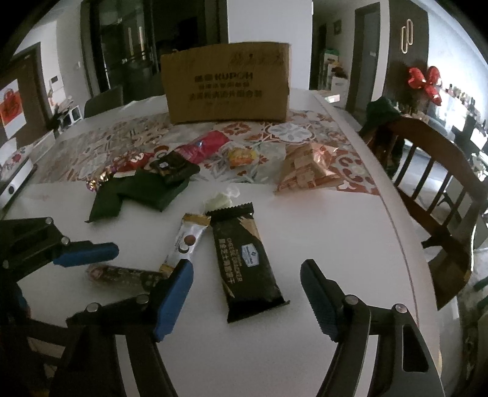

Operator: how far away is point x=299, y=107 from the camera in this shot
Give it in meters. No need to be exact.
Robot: around 0.39 m
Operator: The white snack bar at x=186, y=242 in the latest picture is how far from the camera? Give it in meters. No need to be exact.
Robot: around 0.14 m
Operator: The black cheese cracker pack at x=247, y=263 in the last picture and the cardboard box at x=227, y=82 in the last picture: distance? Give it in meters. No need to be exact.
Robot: around 0.29 m
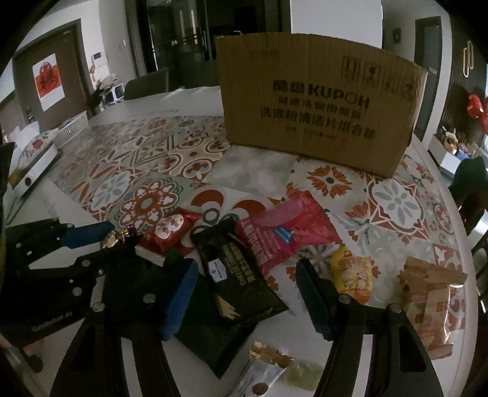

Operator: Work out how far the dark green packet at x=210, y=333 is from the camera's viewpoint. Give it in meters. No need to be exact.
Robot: around 0.10 m
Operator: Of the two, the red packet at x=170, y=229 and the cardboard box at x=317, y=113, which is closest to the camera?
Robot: the red packet
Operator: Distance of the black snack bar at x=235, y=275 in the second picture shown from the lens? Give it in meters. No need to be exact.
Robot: around 0.12 m
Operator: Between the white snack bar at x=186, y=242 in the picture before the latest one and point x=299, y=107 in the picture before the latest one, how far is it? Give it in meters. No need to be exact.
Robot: around 0.41 m
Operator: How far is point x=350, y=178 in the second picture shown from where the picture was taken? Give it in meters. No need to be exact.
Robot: around 0.20 m
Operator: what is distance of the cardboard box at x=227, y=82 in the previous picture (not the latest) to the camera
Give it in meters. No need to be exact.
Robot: around 0.27 m
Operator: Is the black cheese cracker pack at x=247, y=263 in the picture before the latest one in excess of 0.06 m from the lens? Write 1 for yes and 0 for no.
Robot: 1
